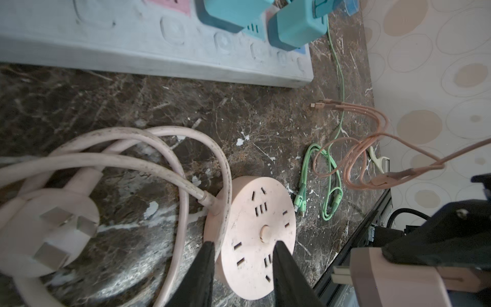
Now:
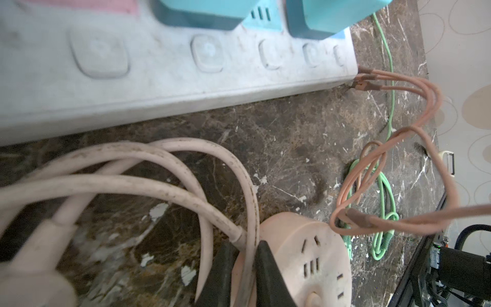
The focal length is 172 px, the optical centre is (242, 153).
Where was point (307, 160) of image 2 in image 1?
[277, 133]
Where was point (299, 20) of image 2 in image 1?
[275, 35]
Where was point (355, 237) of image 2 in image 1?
[310, 199]
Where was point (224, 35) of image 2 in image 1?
[232, 35]
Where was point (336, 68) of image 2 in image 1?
[298, 71]
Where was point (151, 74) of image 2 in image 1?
[194, 46]
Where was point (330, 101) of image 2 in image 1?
[295, 97]
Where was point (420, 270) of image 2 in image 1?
[359, 240]
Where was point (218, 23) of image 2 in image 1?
[229, 28]
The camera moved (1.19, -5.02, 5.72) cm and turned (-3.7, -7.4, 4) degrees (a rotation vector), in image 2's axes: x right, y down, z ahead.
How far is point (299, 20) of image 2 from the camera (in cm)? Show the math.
Match in image 1: (275, 35)
Lens distortion: small, but non-square pixels can throw off triangulation
Depth ≈ 10.7 cm
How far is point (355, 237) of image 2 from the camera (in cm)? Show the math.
Match in image 1: (310, 199)
Lens distortion: small, but non-square pixels can throw off triangulation
Depth ≈ 20.1 cm
